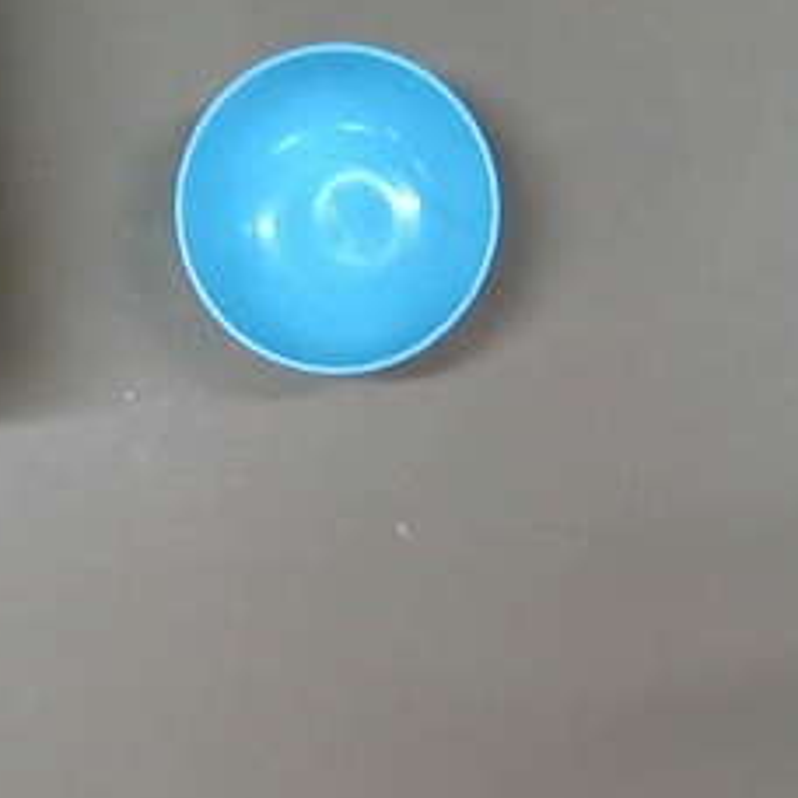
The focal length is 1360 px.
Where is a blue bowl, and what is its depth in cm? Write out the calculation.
Pixel: (334, 194)
Edge pixels: (337, 47), (337, 372)
Size in pixels = 372 - 47 = 325 px
Physical size ≈ 13.6 cm
Distance from the camera = focal length · physical size / size in pixels = 1360 · 13.6 / 325 = 56.9 cm
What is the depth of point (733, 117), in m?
0.608
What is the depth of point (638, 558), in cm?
63.3
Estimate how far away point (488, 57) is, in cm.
60.8
